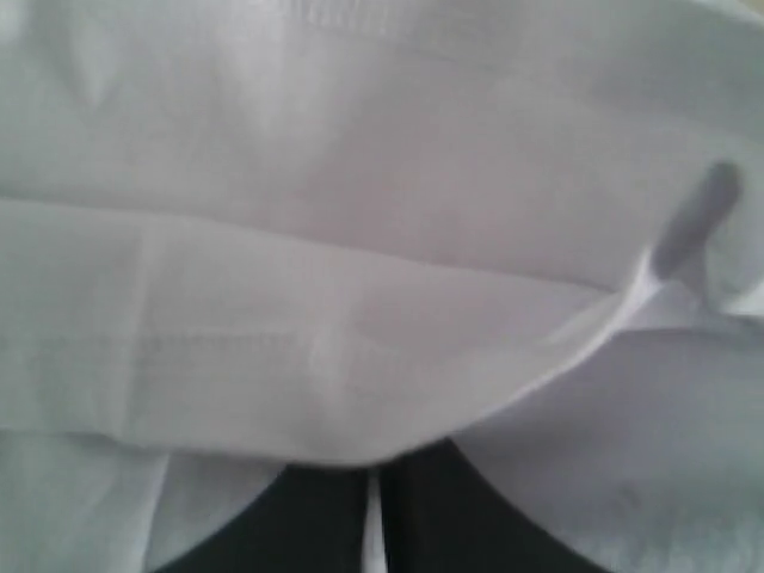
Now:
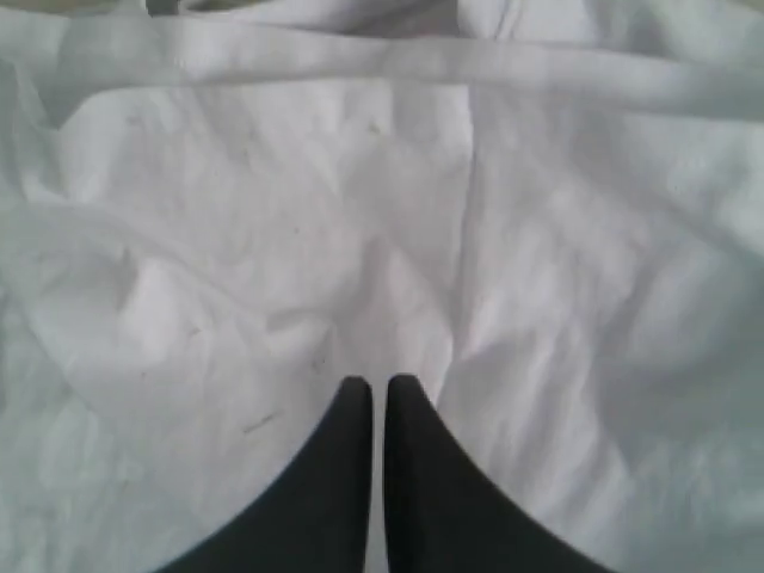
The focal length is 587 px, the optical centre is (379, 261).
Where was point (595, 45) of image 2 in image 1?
out of view
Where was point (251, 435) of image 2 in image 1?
out of view
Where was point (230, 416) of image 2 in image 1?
out of view
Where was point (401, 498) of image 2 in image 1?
on the gripper
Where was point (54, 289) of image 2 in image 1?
out of view
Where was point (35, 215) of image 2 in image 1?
out of view
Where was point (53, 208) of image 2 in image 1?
out of view
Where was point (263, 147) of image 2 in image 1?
out of view
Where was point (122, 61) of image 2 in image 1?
out of view
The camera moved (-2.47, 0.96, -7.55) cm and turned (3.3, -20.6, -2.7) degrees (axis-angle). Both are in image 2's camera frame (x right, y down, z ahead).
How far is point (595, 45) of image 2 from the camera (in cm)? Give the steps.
Match in image 1: out of view, so can't triangulate
Depth by eye ~ 18.4 cm
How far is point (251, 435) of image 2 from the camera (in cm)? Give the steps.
Match in image 1: out of view, so can't triangulate
Depth by eye ~ 24.1 cm
